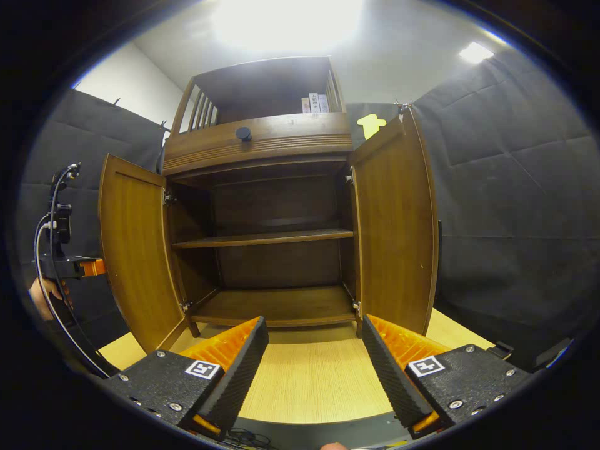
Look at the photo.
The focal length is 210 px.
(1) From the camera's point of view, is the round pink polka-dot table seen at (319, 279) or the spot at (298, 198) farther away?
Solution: not in view
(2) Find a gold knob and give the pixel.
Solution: no gold knob visible
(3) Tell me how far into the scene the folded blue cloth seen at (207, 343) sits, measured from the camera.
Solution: folded blue cloth not visible
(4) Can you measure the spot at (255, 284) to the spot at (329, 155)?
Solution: 0.690 m
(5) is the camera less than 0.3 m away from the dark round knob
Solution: no
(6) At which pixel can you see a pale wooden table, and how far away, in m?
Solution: (312, 381), 0.346 m
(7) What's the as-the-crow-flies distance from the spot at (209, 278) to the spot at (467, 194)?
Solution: 1.174 m
